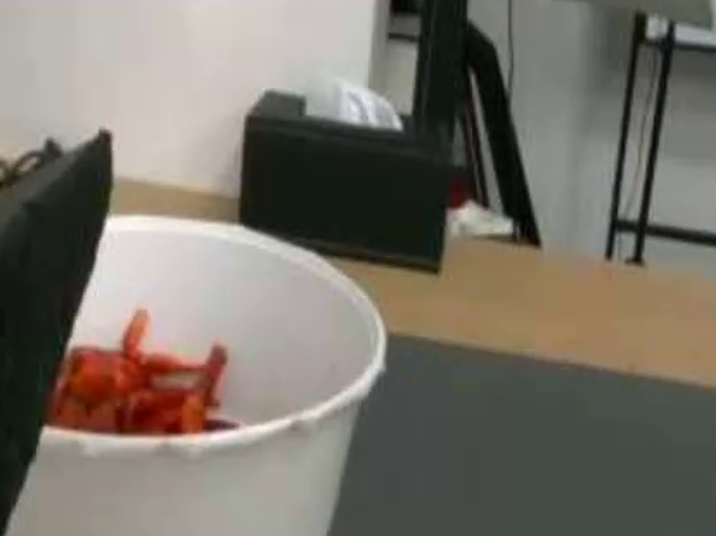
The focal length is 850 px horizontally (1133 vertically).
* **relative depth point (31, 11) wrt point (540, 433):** 32.2 cm
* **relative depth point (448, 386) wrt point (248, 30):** -27.5 cm
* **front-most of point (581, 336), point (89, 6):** point (581, 336)
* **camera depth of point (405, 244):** 79.8 cm
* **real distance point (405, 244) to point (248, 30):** 25.3 cm
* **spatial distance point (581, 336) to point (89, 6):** 56.7 cm
